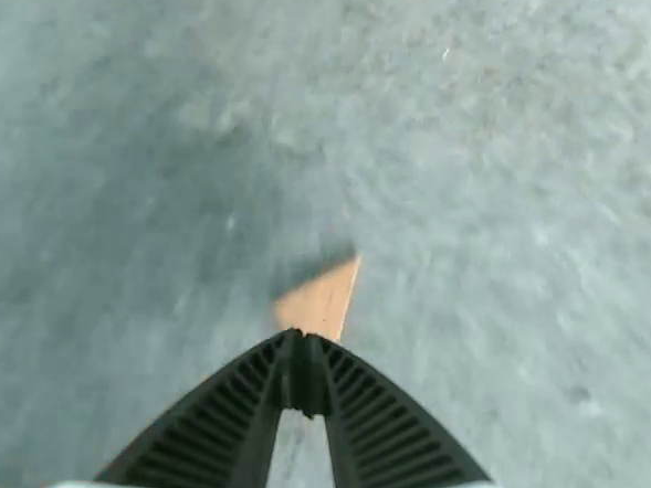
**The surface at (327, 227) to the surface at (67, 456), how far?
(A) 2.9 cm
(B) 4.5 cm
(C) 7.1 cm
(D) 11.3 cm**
D

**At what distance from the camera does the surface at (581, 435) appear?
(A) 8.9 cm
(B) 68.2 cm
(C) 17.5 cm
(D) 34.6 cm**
C

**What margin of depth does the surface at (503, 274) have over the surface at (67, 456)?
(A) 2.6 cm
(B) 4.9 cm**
A

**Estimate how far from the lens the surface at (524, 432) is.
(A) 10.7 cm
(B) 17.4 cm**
B

